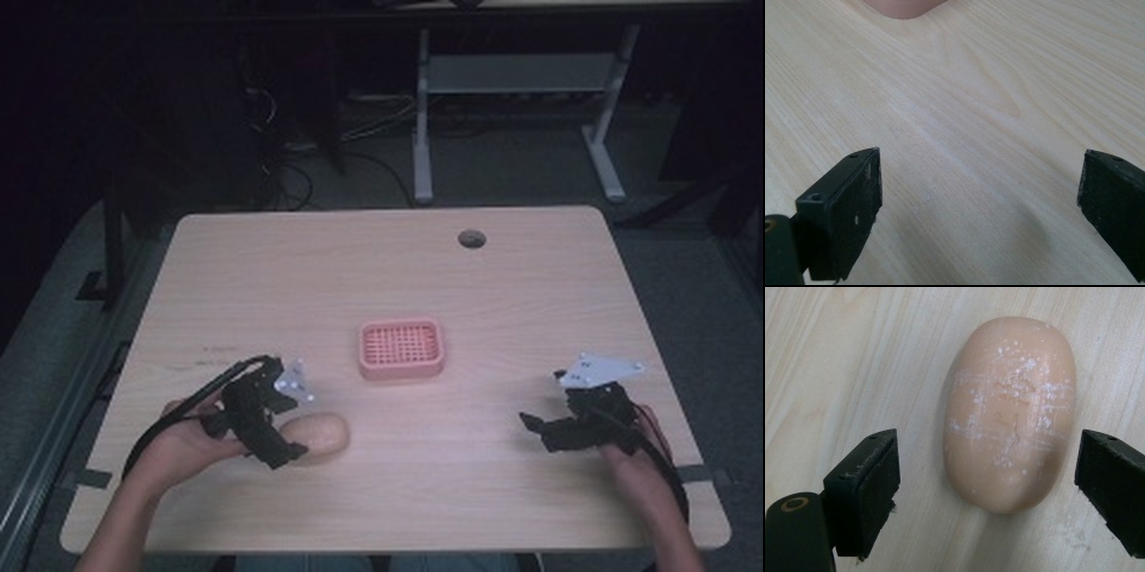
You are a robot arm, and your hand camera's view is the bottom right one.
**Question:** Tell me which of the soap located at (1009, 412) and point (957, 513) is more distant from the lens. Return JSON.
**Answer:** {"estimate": "point (957, 513)"}

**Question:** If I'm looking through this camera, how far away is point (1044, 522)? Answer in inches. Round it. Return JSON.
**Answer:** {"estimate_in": 5}

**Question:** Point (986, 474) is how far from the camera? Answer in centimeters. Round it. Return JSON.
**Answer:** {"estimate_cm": 11}

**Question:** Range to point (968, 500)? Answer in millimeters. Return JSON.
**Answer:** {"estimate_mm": 118}

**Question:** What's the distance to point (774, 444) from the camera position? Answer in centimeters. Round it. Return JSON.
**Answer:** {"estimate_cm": 15}

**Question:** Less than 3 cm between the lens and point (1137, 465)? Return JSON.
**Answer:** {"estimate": false}

